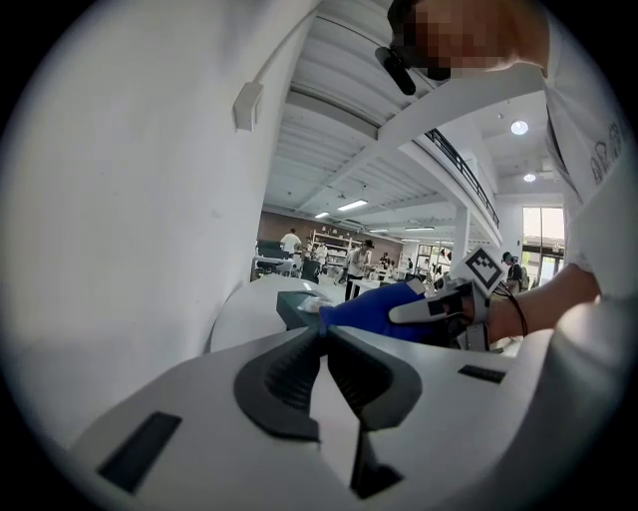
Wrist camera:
<question>From the camera, how far is the spot at column 370, row 309? Roughly is fine.</question>
<answer>It's about 0.2 meters away.</answer>
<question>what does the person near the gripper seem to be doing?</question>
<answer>handling something at a white table</answer>
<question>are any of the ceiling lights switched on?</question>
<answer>yes, several lights up there are glowing.</answer>
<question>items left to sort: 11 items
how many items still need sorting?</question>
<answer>11 items</answer>
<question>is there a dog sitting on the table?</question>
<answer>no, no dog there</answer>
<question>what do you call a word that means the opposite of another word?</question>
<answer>an antonym</answer>
